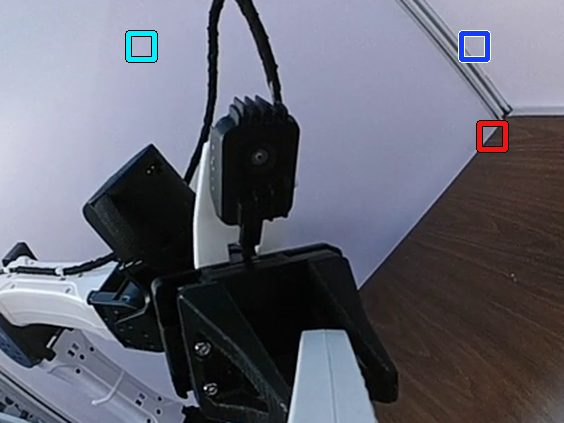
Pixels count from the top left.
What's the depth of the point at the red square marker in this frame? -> 74.5 centimeters.
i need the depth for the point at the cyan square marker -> 68.3 centimeters.
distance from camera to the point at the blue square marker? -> 73.1 centimeters.
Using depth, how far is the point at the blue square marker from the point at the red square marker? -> 17.1 centimeters.
